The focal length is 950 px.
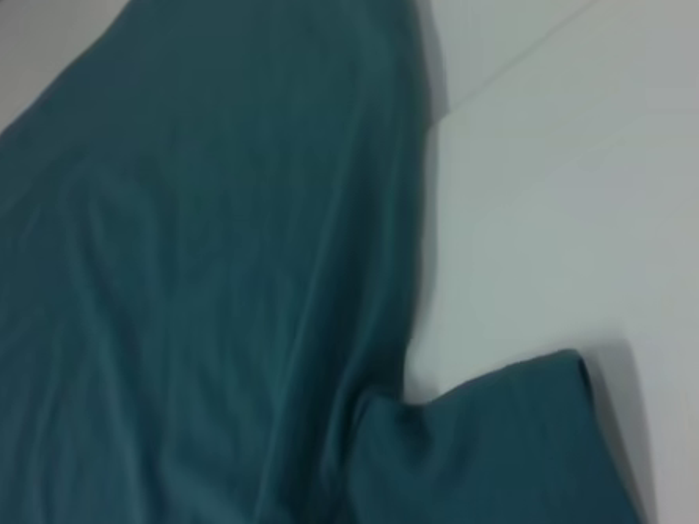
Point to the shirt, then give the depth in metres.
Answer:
[156, 358], 0.432 metres

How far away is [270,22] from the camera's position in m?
0.51

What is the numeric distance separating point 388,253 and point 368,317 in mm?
27

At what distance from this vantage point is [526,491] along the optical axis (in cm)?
26.1

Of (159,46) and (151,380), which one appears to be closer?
(151,380)

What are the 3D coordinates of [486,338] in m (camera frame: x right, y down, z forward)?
(0.044, 0.025, 0.307)

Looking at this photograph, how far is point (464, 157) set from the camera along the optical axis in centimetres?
35.6

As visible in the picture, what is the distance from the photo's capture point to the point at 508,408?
0.28m

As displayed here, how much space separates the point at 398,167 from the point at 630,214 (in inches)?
4.19

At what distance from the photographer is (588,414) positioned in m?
0.26

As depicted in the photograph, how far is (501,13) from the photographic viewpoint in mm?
380

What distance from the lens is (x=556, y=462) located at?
25.9cm

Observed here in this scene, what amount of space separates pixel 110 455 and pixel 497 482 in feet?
0.69

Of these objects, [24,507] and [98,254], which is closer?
[24,507]

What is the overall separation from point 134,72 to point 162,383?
0.871 ft

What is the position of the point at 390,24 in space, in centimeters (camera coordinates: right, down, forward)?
(1.8, -10.6, 42.5)

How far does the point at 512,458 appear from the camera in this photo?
0.883 feet
